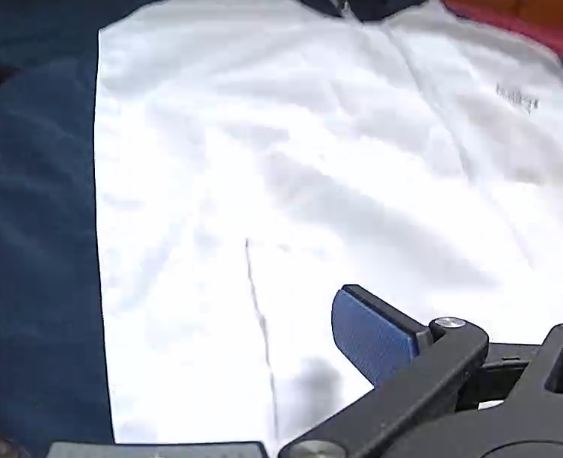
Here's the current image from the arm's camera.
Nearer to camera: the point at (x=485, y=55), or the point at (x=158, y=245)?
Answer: point at (x=158, y=245)
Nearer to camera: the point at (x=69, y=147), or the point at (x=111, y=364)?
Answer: point at (x=111, y=364)
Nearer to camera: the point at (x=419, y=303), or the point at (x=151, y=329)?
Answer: point at (x=151, y=329)
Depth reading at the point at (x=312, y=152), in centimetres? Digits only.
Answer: 25.0
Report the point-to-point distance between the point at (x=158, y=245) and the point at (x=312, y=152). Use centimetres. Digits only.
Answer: 9.6
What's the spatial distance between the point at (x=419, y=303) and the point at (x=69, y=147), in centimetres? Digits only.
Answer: 14.5
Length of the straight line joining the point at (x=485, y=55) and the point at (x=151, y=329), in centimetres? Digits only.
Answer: 37.8
